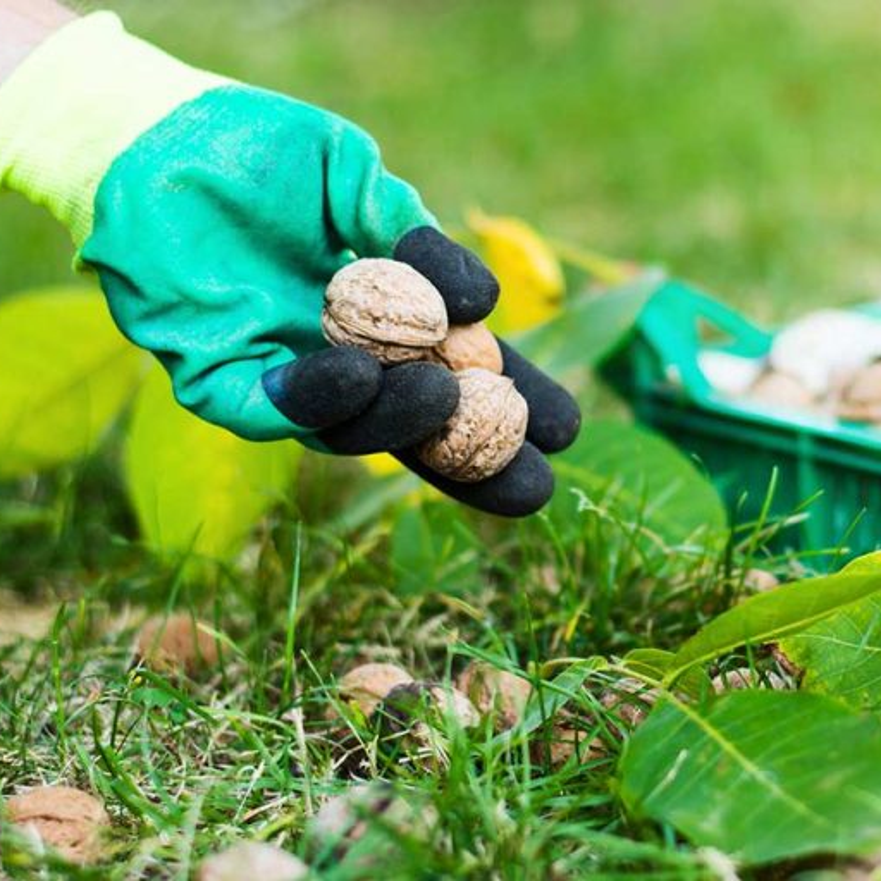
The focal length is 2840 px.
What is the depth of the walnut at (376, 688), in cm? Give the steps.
Edges: (348, 703), (398, 665)
Real size ≈ 2.1 cm
Size in the image = sqrt((398 - 348)^2 + (703 - 665)^2) = 63 px
Depth = focal length * real size / size in the image = 2840 * 2.1 / 63 = 94.7 cm
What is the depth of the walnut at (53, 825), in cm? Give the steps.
Edges: (9, 797), (99, 859)
Real size ≈ 3.3 cm
Size in the image = sqrt((99 - 9)^2 + (859 - 797)^2) = 109 px
Depth = focal length * real size / size in the image = 2840 * 3.3 / 109 = 86.0 cm
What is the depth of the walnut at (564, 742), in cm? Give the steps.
Edges: (531, 760), (606, 744)
Real size ≈ 2.5 cm
Size in the image = sqrt((606 - 531)^2 + (760 - 744)^2) = 77 px
Depth = focal length * real size / size in the image = 2840 * 2.5 / 77 = 92.2 cm
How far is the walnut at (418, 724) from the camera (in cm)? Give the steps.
Edges: (370, 720), (480, 720)
Real size ≈ 3.6 cm
Size in the image = 480 - 370 = 110 px
Depth = focal length * real size / size in the image = 2840 * 3.6 / 110 = 92.9 cm
